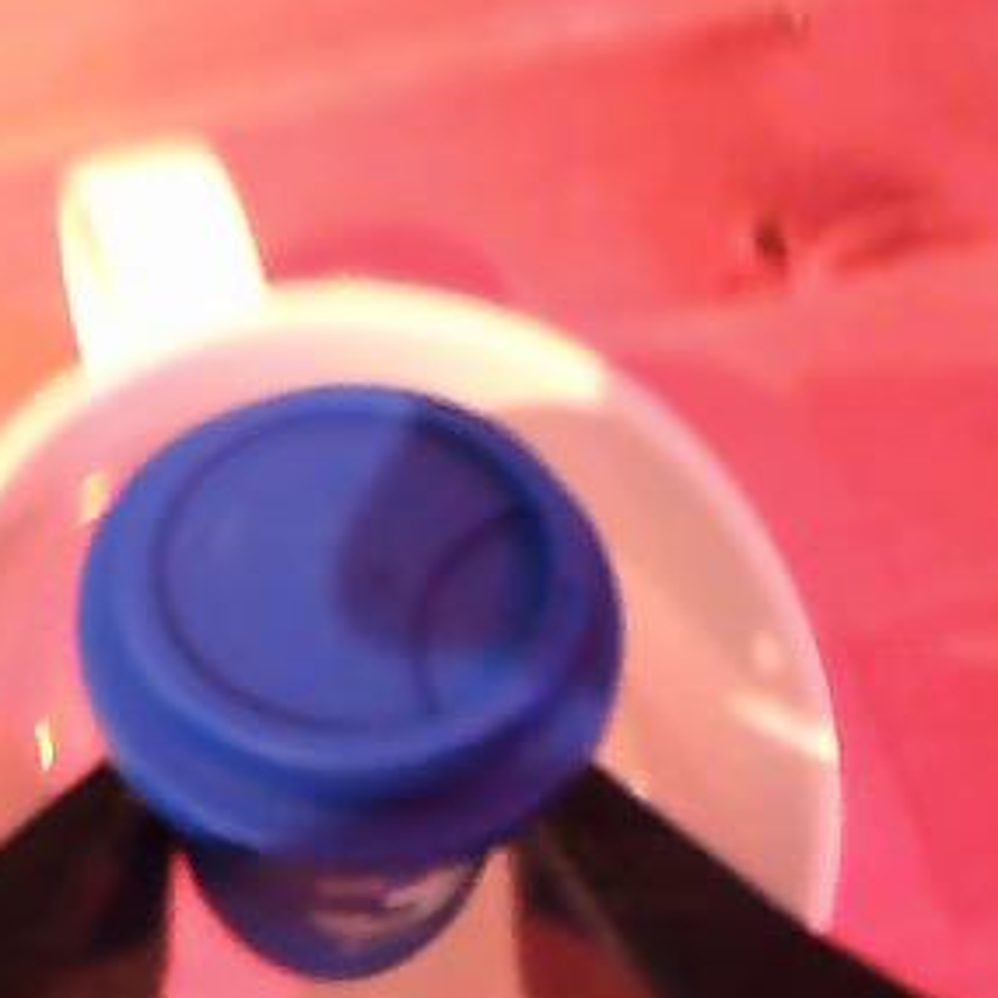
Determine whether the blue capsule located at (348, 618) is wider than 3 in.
no
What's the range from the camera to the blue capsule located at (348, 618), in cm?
Around 9.6 cm.
